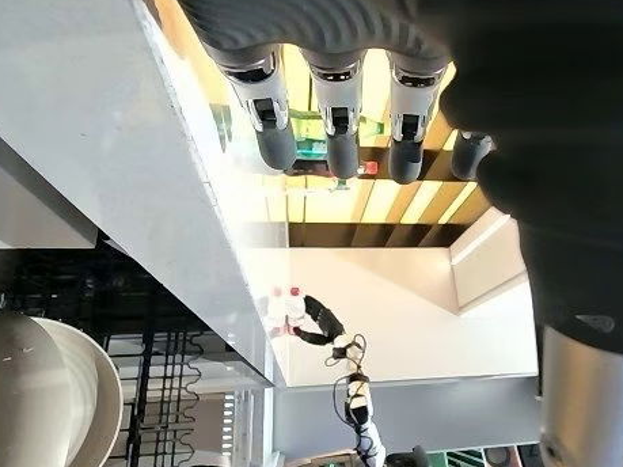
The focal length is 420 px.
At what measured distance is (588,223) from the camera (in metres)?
0.06

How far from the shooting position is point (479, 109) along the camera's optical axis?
61 mm

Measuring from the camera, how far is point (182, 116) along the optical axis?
0.10 m

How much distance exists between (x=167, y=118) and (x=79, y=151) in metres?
0.03

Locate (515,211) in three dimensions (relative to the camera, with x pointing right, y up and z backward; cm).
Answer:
(3.3, 0.4, -6.6)

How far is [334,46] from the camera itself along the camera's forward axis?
9.1 cm

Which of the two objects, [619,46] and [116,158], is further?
[116,158]

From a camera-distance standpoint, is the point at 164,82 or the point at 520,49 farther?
the point at 164,82

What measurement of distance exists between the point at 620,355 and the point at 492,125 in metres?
0.04

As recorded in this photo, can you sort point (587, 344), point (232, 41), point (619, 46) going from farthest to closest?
point (232, 41)
point (587, 344)
point (619, 46)

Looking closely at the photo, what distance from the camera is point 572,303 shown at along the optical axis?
2.59 inches

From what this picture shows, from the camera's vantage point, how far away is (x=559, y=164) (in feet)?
0.19

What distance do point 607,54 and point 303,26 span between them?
54 mm

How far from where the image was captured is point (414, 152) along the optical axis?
0.19 metres

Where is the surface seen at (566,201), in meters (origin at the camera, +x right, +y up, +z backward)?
(0.037, 0.005, -0.058)

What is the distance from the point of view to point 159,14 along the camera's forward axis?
88 mm

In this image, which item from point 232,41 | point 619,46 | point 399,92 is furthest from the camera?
point 399,92

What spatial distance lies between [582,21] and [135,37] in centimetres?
7.4

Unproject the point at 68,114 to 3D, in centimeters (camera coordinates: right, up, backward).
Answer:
(-5.3, 2.6, -10.2)

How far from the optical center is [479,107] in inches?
2.40

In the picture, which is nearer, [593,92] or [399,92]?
[593,92]

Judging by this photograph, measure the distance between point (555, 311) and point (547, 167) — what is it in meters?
0.03
